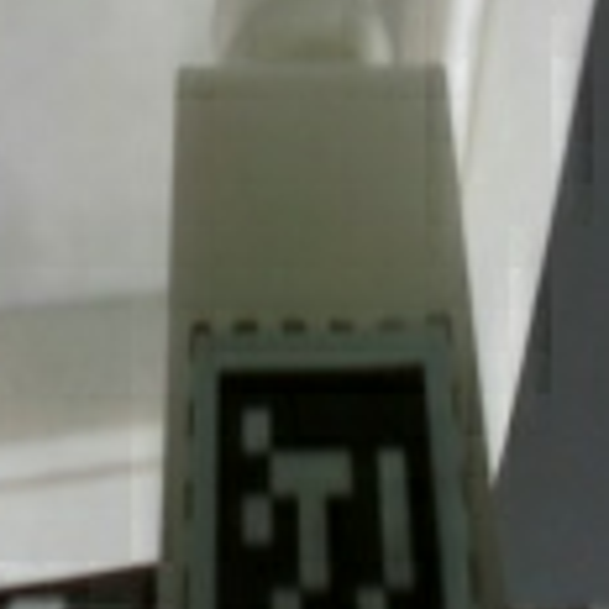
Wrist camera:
1. Need to know if the spot at <144, 217> is further from the camera than the spot at <517, 590>.
No
2. Need to know if the spot at <595, 175> is further from the camera than the spot at <559, 595>.
No
3. Need to know if the spot at <595, 349> is further from the camera than the spot at <102, 317>.
Yes
4. If you stretched a string from the spot at <559, 595> straight to the spot at <595, 175>, how long would it be? Round it.
distance from the spot at <559, 595> to the spot at <595, 175> is roughly 11 cm
5. How far does the spot at <517, 590> sit from the spot at <144, 217>? Round it.
The spot at <517, 590> lies at a distance from the spot at <144, 217> of about 16 cm.
6. Are the camera and the spot at <65, 238> separated by more than 40 cm?
No
